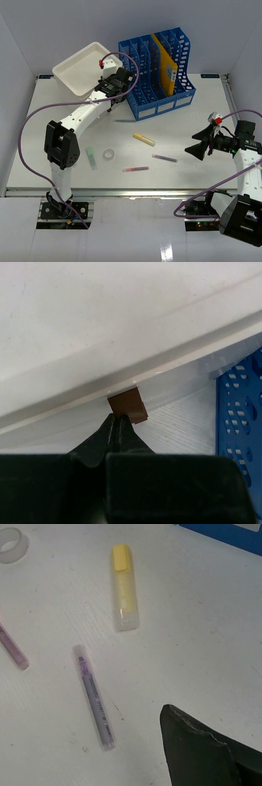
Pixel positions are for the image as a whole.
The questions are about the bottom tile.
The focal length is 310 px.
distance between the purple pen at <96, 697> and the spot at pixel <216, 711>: 11.8 centimetres
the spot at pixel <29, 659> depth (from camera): 35.6 centimetres
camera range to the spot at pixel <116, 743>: 30.0 centimetres
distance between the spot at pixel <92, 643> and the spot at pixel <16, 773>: 16.2 centimetres
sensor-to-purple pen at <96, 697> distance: 31.7 centimetres
